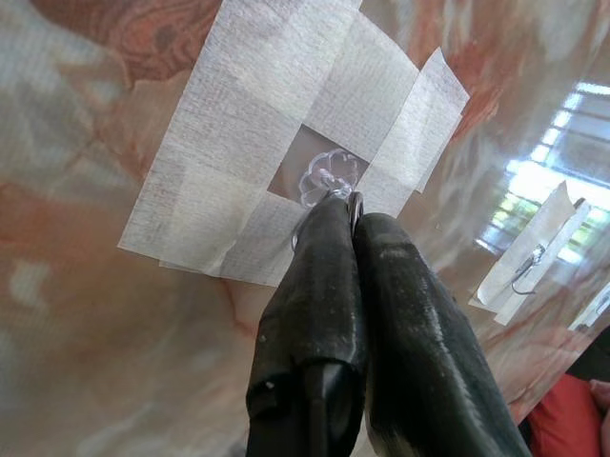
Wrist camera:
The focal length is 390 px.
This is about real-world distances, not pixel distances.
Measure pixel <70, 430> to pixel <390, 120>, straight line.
15 cm

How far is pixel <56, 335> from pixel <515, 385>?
50 cm

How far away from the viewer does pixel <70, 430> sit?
13 cm

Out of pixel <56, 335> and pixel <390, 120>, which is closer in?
pixel <56, 335>

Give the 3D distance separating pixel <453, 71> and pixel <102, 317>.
14 cm

